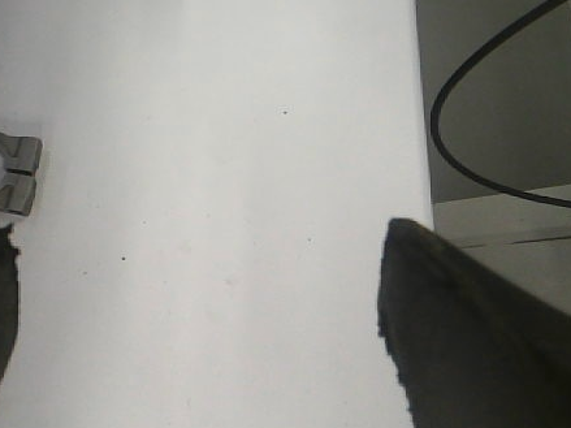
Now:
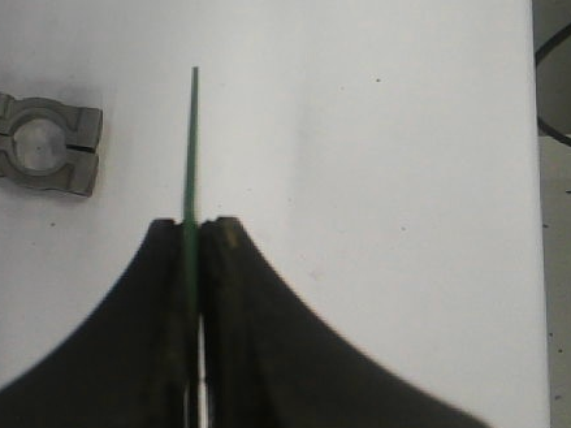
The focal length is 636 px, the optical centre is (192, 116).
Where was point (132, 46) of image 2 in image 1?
[69, 86]
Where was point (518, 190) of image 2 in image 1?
[410, 205]
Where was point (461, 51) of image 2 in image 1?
[356, 88]
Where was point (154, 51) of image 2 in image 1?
[88, 90]
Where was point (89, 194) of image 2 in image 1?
[27, 213]
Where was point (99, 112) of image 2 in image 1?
[37, 141]
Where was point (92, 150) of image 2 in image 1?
[30, 173]
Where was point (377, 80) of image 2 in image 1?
[285, 112]
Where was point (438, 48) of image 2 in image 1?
[337, 86]
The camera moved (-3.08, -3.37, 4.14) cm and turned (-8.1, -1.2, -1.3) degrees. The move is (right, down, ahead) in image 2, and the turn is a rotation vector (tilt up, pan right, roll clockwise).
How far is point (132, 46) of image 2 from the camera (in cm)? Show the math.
In image 1: (69, 86)
Lens distortion: small
With the camera's turn undone = (69, 86) rotated by (8.1, 1.2, 1.3) degrees = (83, -8)
Parallax in y = -8 - 46 = -54 px
Pixels from centre = -8 - 116 = -124 px
Depth = (focal length * move down - pixels from centre * move ahead) / parallax = (636 * (-3.37) - (-124) * 4.14) / (-54) = (-2143.32 - (-513.36)) / (-54) = -1629.96 / (-54) = 30.2 cm
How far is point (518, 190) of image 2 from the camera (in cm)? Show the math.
In image 1: (410, 205)
Lens distortion: small
With the camera's turn undone = (410, 205) rotated by (8.1, 1.2, 1.3) degrees = (422, 120)
Parallax in x = 422 - 518 = -96 px
Pixels from centre = 422 - 192 = 230 px
Depth = (focal length * move right - pixels from centre * move ahead) / parallax = (636 * (-3.08) - 230 * 4.14) / (-96) = (-1958.88 - 952.2) / (-96) = -2911.08 / (-96) = 30.3 cm
